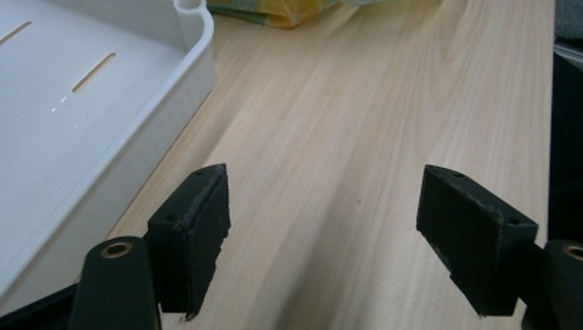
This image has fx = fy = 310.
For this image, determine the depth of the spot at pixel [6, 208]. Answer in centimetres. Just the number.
15.0
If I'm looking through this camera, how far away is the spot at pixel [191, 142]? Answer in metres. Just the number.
0.171
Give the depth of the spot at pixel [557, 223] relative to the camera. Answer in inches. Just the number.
9.3
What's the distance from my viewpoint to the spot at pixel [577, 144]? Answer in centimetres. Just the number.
25.8
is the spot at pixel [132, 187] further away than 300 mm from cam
no
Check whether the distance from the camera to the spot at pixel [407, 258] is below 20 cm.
yes
